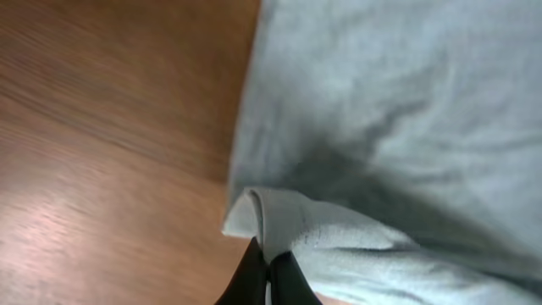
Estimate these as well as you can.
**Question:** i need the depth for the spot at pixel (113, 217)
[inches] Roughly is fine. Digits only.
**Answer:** 7

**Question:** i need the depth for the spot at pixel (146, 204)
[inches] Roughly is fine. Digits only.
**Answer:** 7

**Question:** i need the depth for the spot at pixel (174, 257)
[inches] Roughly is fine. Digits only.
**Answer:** 7

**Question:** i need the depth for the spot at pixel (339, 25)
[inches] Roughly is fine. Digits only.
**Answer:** 6

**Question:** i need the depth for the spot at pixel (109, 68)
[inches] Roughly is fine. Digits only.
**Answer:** 6

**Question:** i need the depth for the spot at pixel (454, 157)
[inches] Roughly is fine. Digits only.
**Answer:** 7

